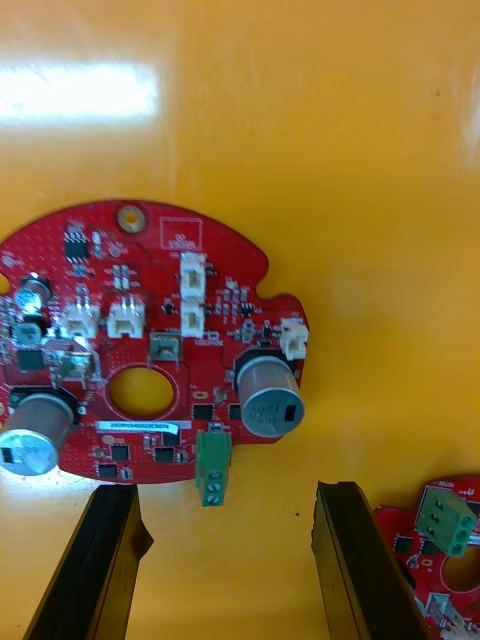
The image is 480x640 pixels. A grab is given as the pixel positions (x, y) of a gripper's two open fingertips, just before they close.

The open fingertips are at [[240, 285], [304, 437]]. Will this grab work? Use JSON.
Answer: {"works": true}

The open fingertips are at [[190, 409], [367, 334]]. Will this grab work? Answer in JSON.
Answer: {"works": true}

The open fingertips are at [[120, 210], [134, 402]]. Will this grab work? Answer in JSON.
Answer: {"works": true}

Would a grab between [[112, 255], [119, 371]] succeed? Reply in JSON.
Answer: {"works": true}

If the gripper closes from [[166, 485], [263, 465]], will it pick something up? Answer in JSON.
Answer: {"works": true}

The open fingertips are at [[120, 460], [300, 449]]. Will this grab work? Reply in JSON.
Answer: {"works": true}

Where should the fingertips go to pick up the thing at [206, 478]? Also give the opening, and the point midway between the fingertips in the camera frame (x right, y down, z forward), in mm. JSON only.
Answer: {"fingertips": [[160, 454], [260, 463]], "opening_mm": 31, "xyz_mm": [-6, 46, 120]}

